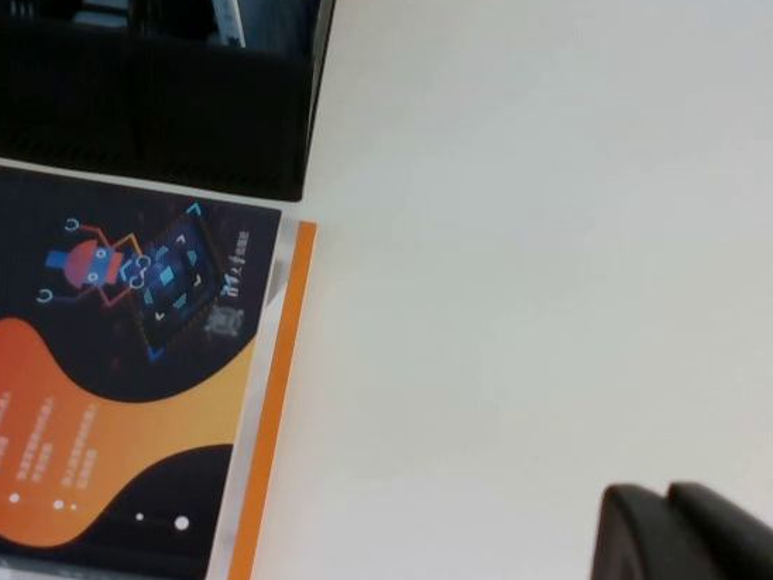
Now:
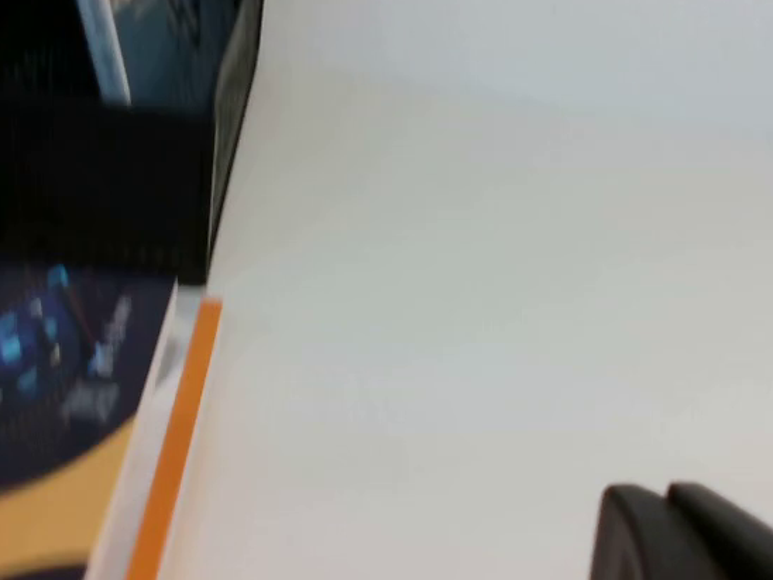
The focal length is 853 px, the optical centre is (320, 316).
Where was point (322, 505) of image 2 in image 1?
[425, 364]
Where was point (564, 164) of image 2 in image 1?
[658, 44]
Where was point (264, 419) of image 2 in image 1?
[382, 295]
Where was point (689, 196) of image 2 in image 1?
[771, 77]
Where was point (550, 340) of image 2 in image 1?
[619, 227]
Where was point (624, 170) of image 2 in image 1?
[714, 49]
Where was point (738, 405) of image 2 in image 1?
[772, 286]
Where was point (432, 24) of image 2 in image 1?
out of view
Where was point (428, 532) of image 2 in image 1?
[503, 386]
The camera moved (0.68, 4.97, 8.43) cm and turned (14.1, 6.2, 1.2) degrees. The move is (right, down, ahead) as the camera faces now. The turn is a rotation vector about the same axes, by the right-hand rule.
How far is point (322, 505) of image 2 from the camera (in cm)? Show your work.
In image 1: (425, 364)
Lens distortion: small
Corrected for the turn = (425, 364) rotated by (-14.1, -6.2, -1.2) degrees = (338, 580)
Shift in y = 580 - 505 = 75 px
Pixels from centre = 580 - 316 = 264 px
Depth = (focal length · move down - pixels from centre · move ahead) / shift = (853 · 4.97 - 264 · 8.43) / 75 = (4239.41 - 2225.52) / 75 = 2013.89 / 75 = 26.9 cm
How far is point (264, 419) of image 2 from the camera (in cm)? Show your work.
In image 1: (382, 295)
Lens distortion: small
Corrected for the turn = (382, 295) rotated by (-14.1, -6.2, -1.2) degrees = (291, 508)
Shift in y = 508 - 419 = 89 px
Pixels from centre = 508 - 316 = 192 px
Depth = (focal length · move down - pixels from centre · move ahead) / shift = (853 · 4.97 - 192 · 8.43) / 89 = (4239.41 - 1618.56) / 89 = 2620.85 / 89 = 29.4 cm
